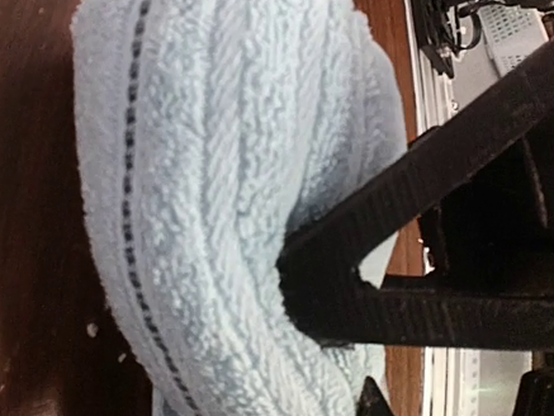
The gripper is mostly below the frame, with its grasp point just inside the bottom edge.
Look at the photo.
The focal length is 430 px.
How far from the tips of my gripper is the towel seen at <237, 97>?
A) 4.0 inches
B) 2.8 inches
B
